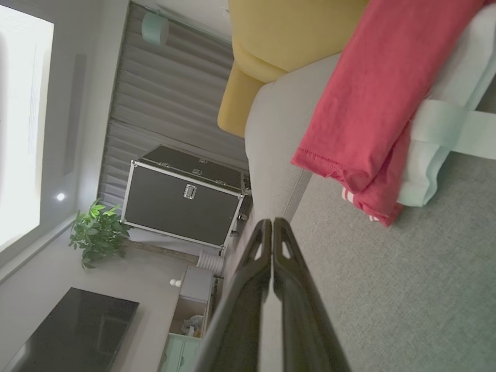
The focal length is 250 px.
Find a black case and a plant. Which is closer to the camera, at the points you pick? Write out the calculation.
Black case: pixel (182, 196), depth ≈ 269.1 cm
Plant: pixel (96, 232), depth ≈ 296.2 cm
Comparison: 269.1 < 296.2
Closer: black case
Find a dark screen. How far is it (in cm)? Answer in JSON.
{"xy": [78, 330], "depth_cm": 224.1}
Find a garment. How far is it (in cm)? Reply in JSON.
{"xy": [383, 98], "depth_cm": 17.4}
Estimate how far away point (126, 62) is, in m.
3.147
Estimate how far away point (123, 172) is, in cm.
365.6
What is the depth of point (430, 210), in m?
0.165
